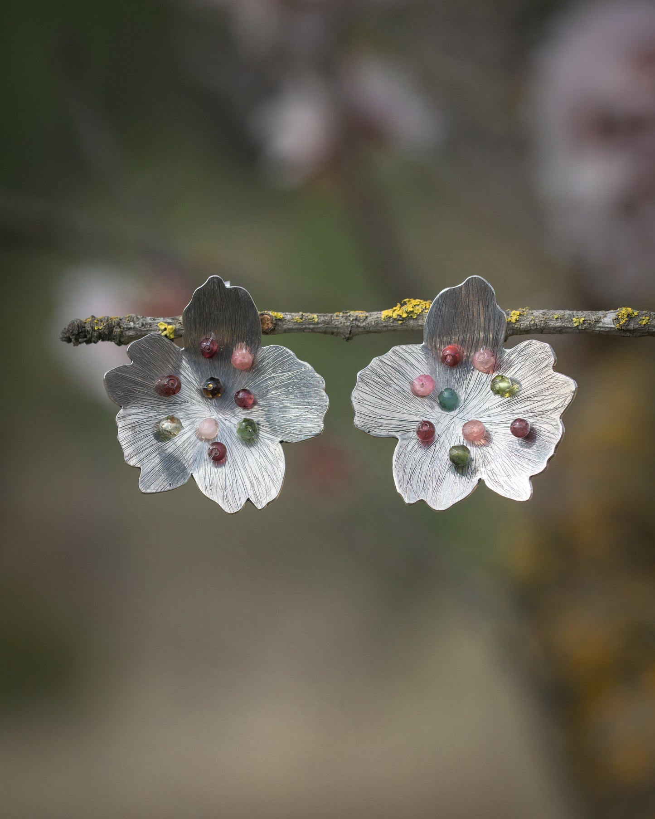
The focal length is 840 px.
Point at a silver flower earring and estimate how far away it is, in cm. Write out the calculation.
Position in the image: (215, 402)
Opposite edges: (205, 494), (228, 286)
Size in the image = sqrt((228 - 205)^2 + (494 - 286)^2) = 209 px
Physical size ≈ 2.8 cm
Depth = focal length * physical size / size in the image = 840 * 2.8 / 209 = 11.3 cm
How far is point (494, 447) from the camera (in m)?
0.111
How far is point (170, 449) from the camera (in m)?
0.115
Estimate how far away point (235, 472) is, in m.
0.113
